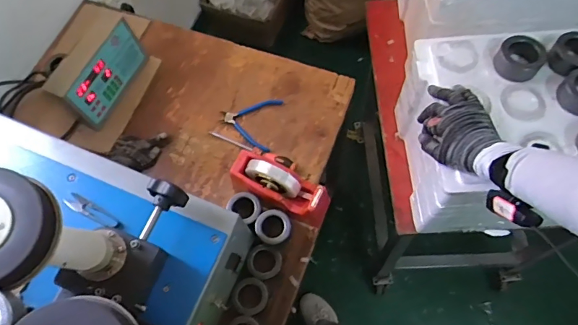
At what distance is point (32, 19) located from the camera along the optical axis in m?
1.077

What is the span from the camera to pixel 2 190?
0.466m

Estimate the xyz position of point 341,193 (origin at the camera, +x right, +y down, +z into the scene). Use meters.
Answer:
(0.199, 0.120, 1.611)

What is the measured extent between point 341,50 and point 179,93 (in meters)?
0.967

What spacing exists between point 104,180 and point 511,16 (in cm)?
74.1

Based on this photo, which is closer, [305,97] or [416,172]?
[416,172]

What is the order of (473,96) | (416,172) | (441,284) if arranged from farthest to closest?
(441,284), (416,172), (473,96)

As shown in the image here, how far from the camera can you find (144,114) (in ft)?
3.333

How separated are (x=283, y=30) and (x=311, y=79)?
39.42 inches

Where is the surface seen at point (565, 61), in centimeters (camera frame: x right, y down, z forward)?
(42.1, -15.4, 64.5)

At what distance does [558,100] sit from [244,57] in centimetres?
68.0

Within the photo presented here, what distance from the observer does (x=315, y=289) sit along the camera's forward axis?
64.49 inches

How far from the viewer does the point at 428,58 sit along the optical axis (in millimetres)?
703

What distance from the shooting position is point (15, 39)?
104.6 centimetres

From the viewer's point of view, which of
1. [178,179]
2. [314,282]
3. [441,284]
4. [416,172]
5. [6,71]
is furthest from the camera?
[314,282]

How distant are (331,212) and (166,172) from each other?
2.729 ft

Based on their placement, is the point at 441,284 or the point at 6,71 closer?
the point at 6,71

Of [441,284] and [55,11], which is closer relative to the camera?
[55,11]

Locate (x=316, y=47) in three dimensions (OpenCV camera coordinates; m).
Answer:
(0.124, -0.513, 1.883)

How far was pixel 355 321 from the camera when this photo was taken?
1.602 m

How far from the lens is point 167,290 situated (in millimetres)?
664

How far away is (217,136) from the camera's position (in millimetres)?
975

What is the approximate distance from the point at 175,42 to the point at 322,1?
2.616ft
